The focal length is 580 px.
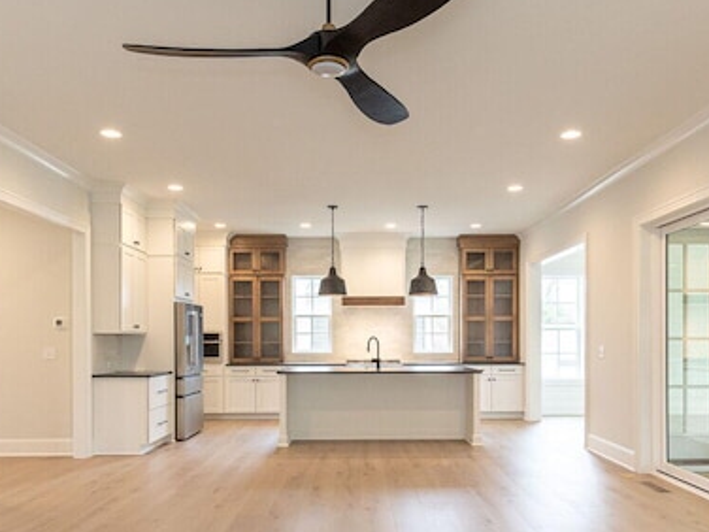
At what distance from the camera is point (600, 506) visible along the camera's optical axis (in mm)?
4006

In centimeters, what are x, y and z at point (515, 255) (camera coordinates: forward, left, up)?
(910, -252, 14)

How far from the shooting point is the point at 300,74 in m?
3.53

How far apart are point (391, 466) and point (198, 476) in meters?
1.77

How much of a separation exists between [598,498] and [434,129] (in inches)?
120

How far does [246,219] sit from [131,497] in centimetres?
431

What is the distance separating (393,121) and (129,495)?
11.4ft

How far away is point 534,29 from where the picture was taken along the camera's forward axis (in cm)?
306

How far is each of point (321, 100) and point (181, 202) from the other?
11.8 ft

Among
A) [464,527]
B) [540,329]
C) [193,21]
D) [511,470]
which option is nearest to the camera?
[193,21]

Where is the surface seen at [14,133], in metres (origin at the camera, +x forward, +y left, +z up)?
(4.60, 2.58, 0.99)

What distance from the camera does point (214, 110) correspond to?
4.10 metres

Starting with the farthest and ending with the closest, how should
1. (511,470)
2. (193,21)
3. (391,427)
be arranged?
(391,427) > (511,470) > (193,21)

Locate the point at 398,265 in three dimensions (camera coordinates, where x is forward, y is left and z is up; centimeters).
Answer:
(889, -68, -1)

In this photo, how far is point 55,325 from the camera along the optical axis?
6.03m

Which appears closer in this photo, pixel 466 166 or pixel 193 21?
pixel 193 21

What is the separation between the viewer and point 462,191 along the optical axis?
21.0 feet

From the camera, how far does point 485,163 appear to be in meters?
5.36

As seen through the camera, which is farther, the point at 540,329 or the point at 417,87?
the point at 540,329

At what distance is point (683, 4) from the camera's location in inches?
112

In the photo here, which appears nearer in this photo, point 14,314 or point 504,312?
point 14,314

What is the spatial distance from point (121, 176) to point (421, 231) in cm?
431

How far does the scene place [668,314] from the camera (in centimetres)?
500
